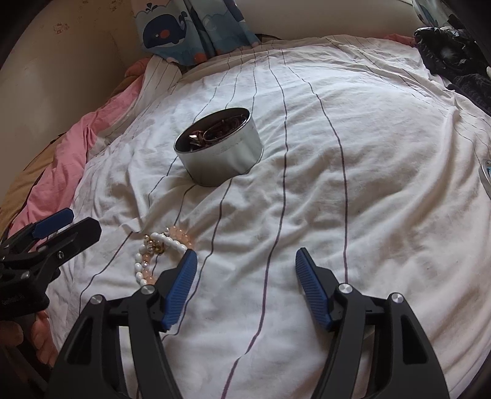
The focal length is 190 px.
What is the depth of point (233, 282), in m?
0.12
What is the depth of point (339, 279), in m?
0.10
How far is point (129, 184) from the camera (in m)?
0.21
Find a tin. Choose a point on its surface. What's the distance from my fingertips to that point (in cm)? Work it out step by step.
Where the fingertips would meet: pixel (248, 258), depth: about 12.9 cm
Tin: pixel (219, 147), depth: about 16.6 cm
Forward = object depth - fingertip depth = 16.6 - 12.9 = 3.7 cm
Right of the fingertips: about -2.6 cm
Down from the fingertips: about -9.0 cm
Distance = sqrt(forward^2 + right^2 + down^2) = sqrt(3.7^2 + (-2.6)^2 + (-9.0)^2) = 10.1 cm
